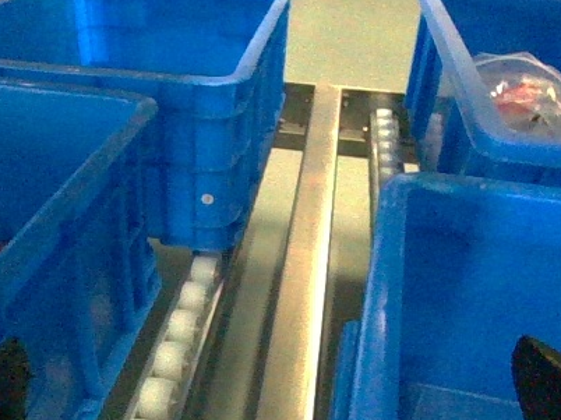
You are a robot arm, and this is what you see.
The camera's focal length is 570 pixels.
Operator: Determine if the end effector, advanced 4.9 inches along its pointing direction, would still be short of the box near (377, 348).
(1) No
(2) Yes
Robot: 1
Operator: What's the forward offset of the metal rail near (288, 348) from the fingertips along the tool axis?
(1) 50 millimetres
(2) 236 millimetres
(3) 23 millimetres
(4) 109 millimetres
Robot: 2
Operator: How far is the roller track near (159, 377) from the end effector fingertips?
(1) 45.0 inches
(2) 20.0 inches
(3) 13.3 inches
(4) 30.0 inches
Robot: 3
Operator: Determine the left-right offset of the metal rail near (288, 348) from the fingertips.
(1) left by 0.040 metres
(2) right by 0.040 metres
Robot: 2
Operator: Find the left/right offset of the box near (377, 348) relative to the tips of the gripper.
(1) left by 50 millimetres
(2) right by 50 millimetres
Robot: 2
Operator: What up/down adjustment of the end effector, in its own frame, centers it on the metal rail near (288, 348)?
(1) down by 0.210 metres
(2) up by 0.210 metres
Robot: 1
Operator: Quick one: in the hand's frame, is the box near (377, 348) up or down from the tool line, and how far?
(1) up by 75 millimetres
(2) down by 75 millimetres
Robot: 2
